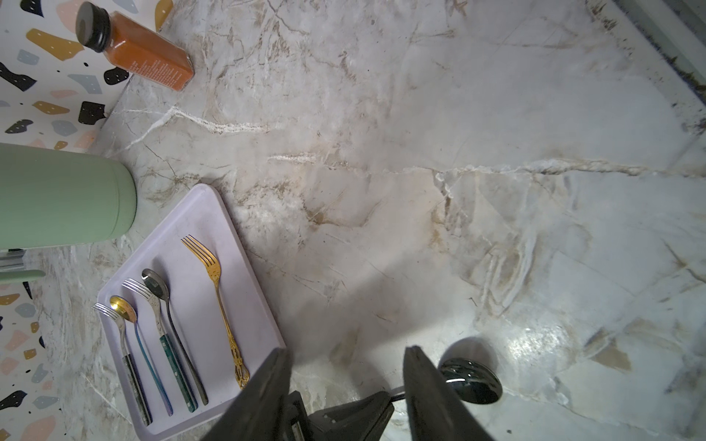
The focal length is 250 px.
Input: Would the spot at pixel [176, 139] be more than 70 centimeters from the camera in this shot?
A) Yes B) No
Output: B)
